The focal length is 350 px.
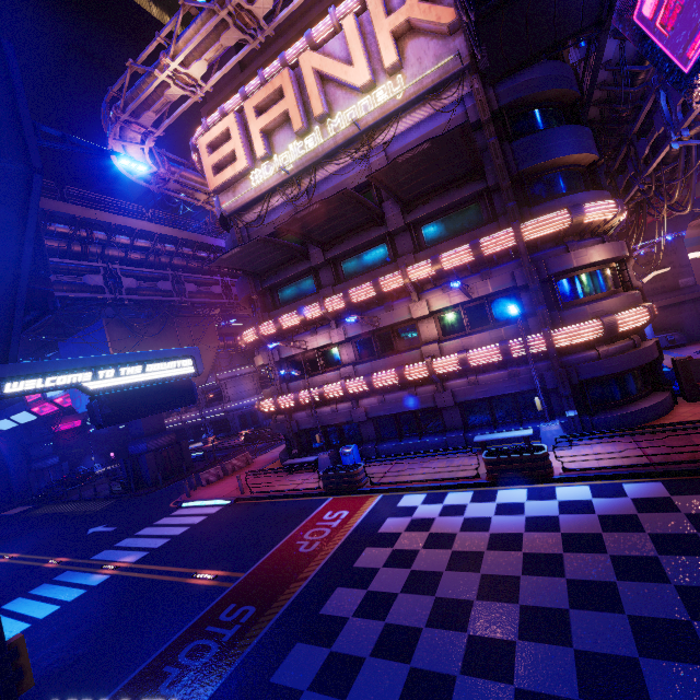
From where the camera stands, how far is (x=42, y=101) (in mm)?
62781

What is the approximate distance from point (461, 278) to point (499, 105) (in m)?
7.53

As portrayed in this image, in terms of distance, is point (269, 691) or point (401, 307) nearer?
point (269, 691)

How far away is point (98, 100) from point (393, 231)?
75.9 m

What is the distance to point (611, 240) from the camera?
16688 mm

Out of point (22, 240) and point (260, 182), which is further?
point (260, 182)

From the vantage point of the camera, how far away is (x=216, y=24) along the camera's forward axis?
18438mm

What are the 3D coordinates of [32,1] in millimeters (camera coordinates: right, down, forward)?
(-46157, -50605, 50844)

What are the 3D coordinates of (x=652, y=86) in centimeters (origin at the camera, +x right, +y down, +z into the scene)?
(1210, -1053, 1401)

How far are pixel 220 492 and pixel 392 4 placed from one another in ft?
88.7

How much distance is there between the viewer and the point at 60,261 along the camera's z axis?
2148 centimetres

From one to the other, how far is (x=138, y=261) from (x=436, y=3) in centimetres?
2403

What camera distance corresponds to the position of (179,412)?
183ft

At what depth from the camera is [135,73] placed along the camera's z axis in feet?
214

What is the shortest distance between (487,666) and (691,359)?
16239mm

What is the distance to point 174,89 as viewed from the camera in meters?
20.5

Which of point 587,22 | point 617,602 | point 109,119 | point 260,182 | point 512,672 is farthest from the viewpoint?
point 109,119

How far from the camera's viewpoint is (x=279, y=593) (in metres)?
9.90

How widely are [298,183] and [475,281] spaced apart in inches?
451

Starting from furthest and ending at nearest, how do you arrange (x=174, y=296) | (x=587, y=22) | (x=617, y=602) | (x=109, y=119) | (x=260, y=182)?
(x=174, y=296) > (x=109, y=119) > (x=260, y=182) > (x=587, y=22) > (x=617, y=602)

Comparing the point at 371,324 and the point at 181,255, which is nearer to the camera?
the point at 371,324

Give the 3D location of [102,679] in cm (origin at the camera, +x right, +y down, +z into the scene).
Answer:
(-591, 787, 835)

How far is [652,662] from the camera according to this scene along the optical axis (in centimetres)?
550
